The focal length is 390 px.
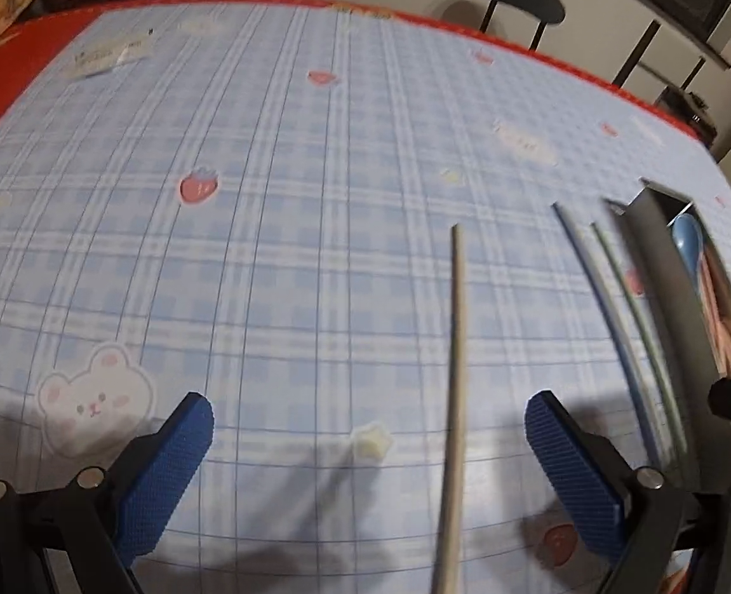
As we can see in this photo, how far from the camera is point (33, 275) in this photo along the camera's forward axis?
0.167m

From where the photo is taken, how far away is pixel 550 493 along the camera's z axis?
17.1cm

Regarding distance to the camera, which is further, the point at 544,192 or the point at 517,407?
the point at 544,192

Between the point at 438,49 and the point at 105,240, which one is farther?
the point at 438,49

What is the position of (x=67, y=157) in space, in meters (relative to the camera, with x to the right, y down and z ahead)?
(-0.216, -0.099, 0.209)

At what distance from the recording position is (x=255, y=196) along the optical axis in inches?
8.78

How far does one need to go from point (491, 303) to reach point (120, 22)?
0.507 metres

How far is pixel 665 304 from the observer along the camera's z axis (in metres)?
0.253

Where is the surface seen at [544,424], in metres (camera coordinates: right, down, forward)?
(0.048, 0.034, 0.093)

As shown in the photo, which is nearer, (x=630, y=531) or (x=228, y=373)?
(x=630, y=531)

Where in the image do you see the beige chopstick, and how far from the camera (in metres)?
(453, 409), 0.185 metres

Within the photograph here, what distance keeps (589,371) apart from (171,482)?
0.748 ft

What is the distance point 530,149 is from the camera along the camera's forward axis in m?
0.312

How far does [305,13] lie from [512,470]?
0.489 metres

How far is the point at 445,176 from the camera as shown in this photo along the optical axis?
265 millimetres

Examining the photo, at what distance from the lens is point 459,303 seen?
0.696ft

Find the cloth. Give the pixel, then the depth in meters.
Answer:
(275, 148), 0.246 meters

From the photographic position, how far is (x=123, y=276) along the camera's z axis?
0.594 ft

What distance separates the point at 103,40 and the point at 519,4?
102.6 centimetres

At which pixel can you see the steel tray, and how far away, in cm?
(665,288), 25.3 cm
